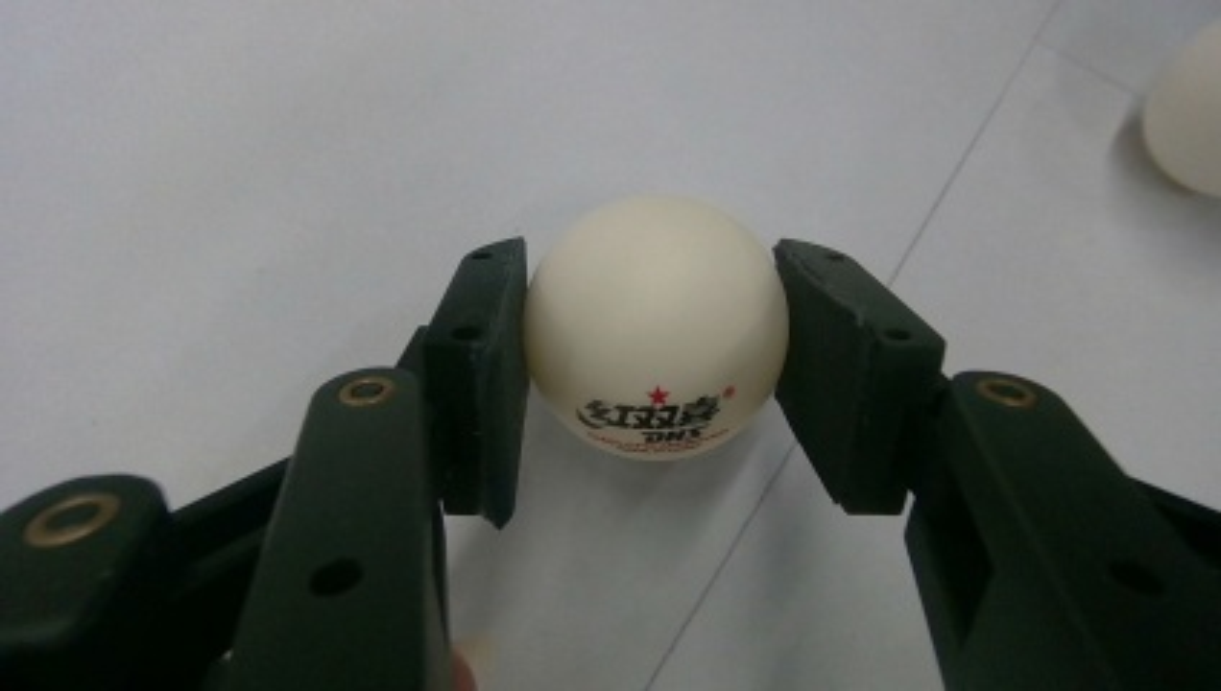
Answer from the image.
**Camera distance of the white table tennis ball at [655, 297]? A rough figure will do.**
7 cm

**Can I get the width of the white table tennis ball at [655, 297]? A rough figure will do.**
4 cm

